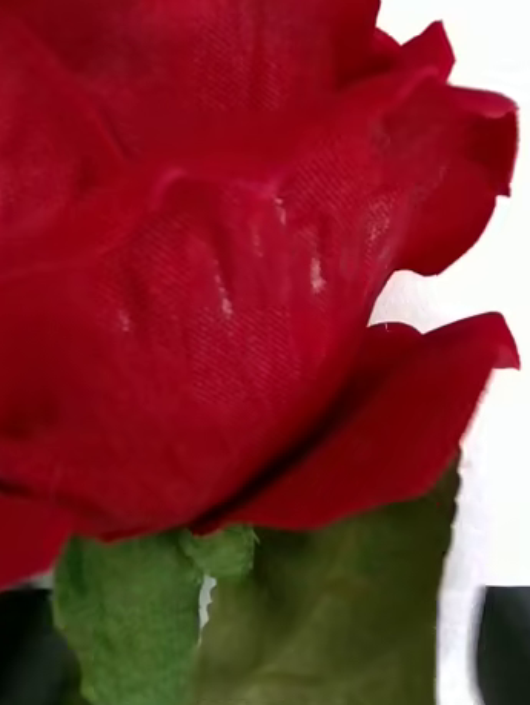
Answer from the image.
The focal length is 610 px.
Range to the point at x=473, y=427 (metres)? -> approx. 0.110 metres
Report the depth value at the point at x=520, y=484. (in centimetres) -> approx. 11.3 centimetres
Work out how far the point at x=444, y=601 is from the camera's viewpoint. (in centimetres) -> approx. 11.5 centimetres
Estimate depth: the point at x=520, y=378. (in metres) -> approx. 0.110 metres
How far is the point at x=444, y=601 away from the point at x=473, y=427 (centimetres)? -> approx. 3.3 centimetres
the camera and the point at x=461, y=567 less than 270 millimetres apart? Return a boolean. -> true
